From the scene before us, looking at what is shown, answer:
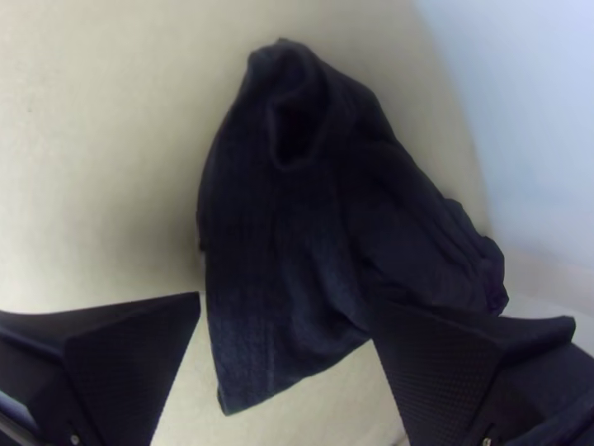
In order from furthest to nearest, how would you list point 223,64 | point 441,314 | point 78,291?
point 223,64 → point 78,291 → point 441,314

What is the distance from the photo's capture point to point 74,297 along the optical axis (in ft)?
0.28

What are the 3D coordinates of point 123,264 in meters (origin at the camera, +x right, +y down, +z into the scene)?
(-0.069, 0.017, 0.098)

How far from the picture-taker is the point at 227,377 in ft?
0.44

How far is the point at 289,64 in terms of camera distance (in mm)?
118

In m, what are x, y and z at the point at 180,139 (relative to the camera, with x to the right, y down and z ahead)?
(-0.047, -0.034, 0.106)

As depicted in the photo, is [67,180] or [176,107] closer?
[67,180]

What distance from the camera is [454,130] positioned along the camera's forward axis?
1.064 ft

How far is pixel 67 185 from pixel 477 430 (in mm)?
144

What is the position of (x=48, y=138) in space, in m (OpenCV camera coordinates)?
(-0.088, -0.031, 0.069)

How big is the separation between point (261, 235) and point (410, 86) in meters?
0.20

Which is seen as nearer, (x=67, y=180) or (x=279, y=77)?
(x=67, y=180)

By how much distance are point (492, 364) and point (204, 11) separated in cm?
15.8

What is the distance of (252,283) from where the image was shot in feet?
0.40

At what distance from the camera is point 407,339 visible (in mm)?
78

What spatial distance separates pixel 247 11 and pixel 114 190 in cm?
10.5

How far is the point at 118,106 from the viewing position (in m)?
0.09

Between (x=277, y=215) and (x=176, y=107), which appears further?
(x=277, y=215)

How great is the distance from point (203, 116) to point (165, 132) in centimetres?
1.8

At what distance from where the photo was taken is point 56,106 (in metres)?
0.07

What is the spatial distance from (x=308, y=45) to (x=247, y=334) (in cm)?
15.8

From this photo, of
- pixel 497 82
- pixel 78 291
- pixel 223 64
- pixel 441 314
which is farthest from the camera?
pixel 497 82

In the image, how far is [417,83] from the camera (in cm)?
23.4
